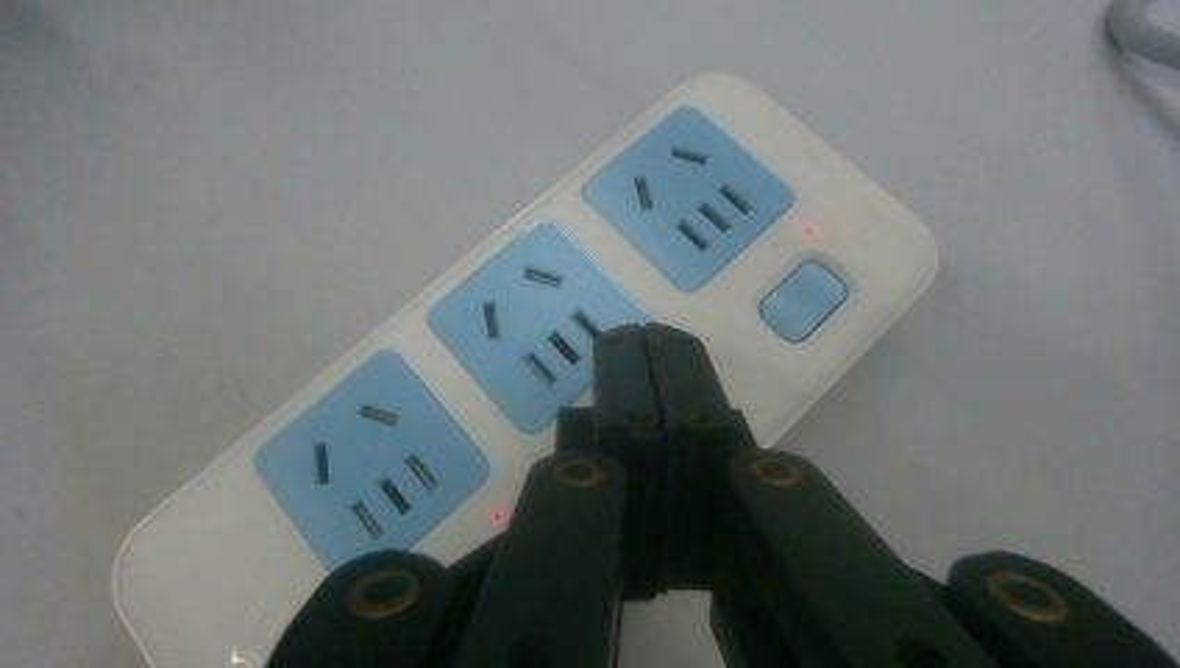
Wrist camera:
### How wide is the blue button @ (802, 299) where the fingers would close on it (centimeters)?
That'd be about 1.1 cm.

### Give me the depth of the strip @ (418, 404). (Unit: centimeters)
That's 11.6 cm.

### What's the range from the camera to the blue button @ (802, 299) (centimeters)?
Roughly 12.1 cm from the viewpoint.

